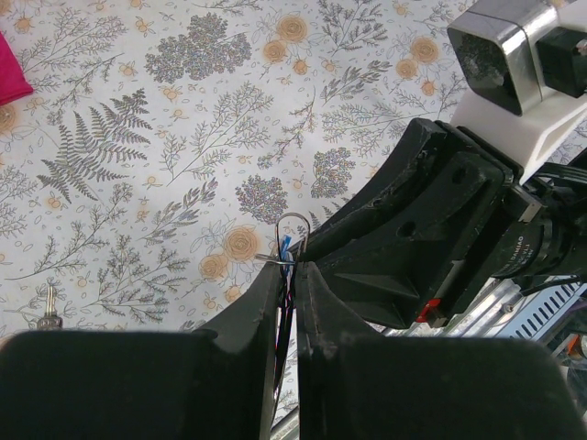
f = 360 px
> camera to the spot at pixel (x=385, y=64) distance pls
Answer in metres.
0.471 metres.
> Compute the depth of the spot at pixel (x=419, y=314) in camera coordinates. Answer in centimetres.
19.4 centimetres.
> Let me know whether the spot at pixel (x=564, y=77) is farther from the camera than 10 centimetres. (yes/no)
Yes.
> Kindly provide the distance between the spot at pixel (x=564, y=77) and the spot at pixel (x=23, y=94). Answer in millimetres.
504 millimetres.
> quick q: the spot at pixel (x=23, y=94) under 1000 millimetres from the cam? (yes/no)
Yes.
